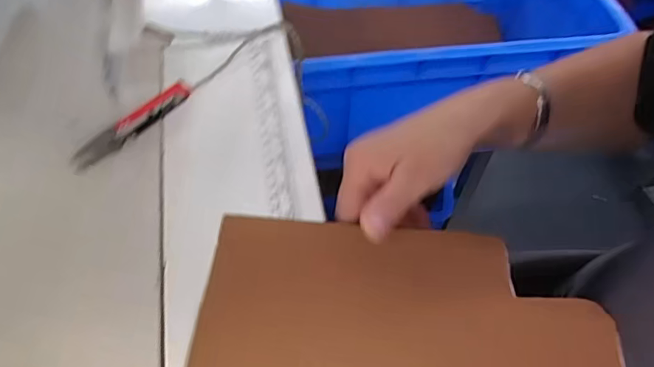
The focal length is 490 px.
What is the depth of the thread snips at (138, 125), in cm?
38.1
